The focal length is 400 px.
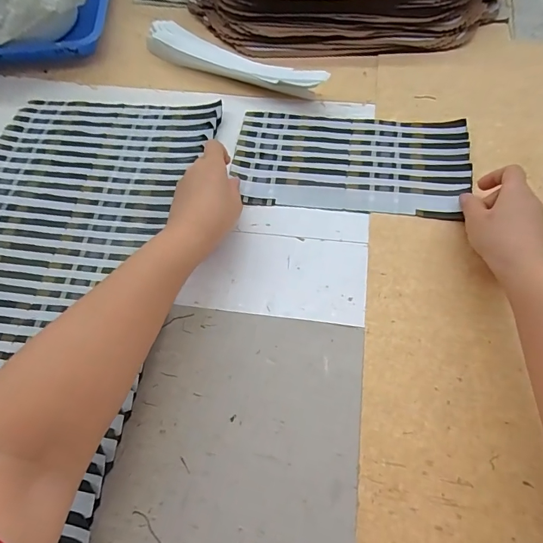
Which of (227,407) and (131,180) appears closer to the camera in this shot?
(227,407)

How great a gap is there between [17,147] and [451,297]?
516mm

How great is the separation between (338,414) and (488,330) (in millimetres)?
157

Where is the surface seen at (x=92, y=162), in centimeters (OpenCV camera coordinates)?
(-21.2, -12.9, 47.9)

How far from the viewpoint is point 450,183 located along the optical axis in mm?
436

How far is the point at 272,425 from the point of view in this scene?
0.342 meters

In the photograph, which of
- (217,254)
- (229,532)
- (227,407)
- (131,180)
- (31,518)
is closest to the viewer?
(31,518)

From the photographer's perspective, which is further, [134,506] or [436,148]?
[436,148]

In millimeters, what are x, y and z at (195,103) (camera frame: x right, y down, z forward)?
(-96, -211, 508)

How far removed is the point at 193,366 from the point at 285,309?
100 millimetres

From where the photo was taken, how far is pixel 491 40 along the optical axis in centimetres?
53.2

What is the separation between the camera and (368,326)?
375 mm

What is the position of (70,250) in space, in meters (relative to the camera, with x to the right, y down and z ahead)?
(-0.210, -0.022, 0.422)

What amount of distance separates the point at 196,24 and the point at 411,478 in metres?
0.616

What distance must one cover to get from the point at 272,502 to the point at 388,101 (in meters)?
0.458

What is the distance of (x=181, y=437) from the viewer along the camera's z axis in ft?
1.108

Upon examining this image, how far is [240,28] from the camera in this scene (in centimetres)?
54.9

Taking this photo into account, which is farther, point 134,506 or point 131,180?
point 131,180

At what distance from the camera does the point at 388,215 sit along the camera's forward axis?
16.75 inches

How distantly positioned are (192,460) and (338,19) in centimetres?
53.7

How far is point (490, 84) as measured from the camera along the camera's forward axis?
1.635 feet

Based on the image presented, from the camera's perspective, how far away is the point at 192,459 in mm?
329

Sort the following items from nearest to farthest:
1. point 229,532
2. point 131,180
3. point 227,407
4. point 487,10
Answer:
point 229,532, point 227,407, point 131,180, point 487,10
